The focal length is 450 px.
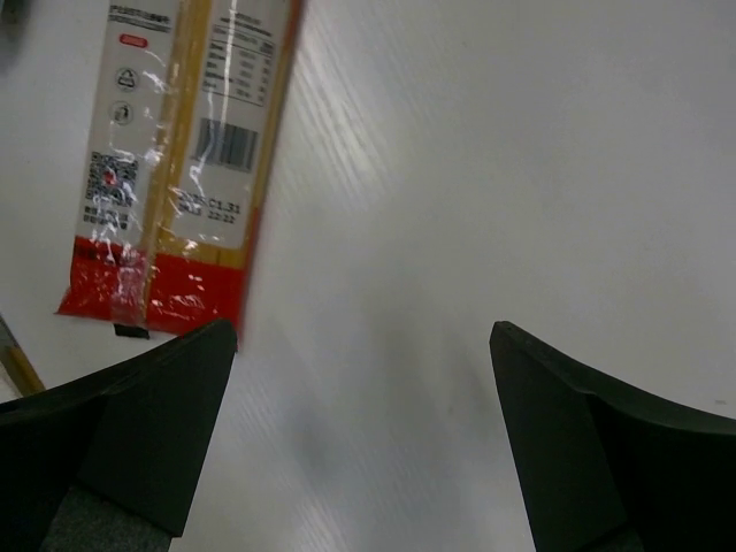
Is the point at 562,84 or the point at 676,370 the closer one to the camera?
the point at 562,84

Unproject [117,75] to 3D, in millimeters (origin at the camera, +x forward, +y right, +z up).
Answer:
(206, -120, 91)

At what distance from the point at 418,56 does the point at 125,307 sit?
0.194 meters

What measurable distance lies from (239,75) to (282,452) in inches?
7.79

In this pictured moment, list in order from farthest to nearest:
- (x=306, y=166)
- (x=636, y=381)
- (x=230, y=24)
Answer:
(x=636, y=381) > (x=306, y=166) > (x=230, y=24)

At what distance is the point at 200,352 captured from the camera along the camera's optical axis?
124mm

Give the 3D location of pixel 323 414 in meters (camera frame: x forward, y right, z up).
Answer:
(0.252, -0.030, -0.079)

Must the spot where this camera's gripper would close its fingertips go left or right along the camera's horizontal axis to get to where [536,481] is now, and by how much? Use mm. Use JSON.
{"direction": "right", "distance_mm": 44}

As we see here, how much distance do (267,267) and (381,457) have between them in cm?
12.5

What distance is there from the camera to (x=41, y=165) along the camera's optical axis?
229 millimetres

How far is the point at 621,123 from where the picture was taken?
0.790ft

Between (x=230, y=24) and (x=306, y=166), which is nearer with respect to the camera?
(x=230, y=24)

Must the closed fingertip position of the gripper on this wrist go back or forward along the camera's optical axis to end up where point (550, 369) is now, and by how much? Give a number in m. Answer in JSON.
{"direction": "back", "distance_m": 0.049}

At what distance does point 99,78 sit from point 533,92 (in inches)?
8.44

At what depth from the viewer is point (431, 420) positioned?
0.836 ft

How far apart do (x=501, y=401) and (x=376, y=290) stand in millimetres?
117

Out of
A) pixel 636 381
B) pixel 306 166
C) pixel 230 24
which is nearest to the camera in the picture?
pixel 230 24

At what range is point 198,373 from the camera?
0.123m

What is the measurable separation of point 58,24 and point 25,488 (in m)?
0.247

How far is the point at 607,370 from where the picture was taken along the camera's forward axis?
256 mm

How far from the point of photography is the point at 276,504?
0.841ft

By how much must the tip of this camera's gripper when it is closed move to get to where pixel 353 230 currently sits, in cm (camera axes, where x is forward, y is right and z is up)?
(9.2, -0.7, 4.1)

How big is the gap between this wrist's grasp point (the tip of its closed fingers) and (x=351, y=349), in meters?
0.102

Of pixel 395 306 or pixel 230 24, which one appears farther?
pixel 395 306

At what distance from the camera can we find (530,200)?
0.798 ft

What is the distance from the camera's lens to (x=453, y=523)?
10.33 inches

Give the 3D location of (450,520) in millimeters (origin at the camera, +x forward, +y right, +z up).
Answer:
(262, 42, -145)
